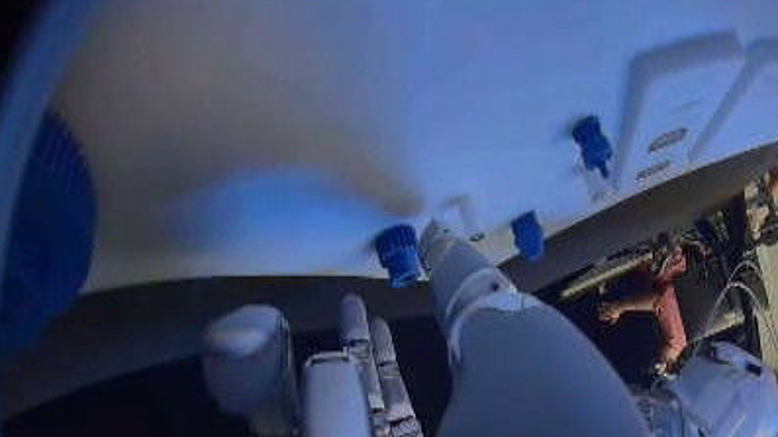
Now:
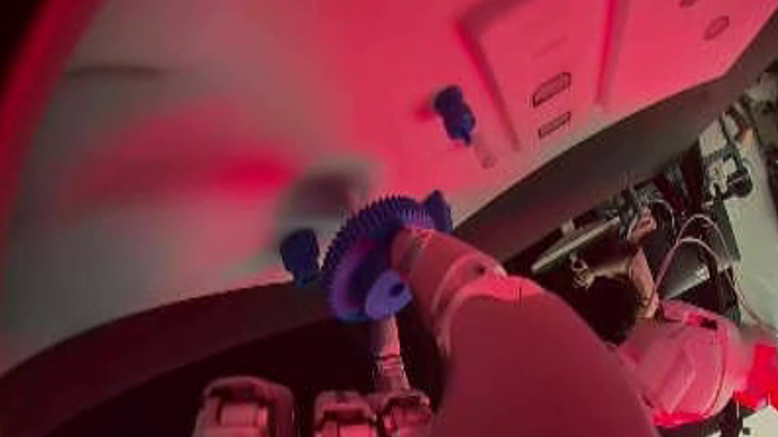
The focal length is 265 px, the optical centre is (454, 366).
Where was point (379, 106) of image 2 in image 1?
[538, 115]
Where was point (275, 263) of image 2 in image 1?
[370, 256]
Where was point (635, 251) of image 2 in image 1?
[664, 290]
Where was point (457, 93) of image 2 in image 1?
[596, 126]
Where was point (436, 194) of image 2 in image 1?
[530, 214]
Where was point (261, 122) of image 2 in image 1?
[431, 82]
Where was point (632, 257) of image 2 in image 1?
[660, 296]
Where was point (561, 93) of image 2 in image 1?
[672, 144]
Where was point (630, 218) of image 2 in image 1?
[663, 256]
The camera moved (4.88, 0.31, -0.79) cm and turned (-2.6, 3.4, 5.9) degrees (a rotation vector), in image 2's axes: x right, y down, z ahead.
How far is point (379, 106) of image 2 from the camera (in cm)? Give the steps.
Same point in image 1: (538, 115)
Lens distortion: too large to triangulate
Depth by eye ~ 8.5 cm
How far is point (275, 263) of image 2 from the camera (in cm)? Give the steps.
Same point in image 1: (370, 256)
Lens distortion: too large to triangulate
Depth by eye ~ 13.7 cm
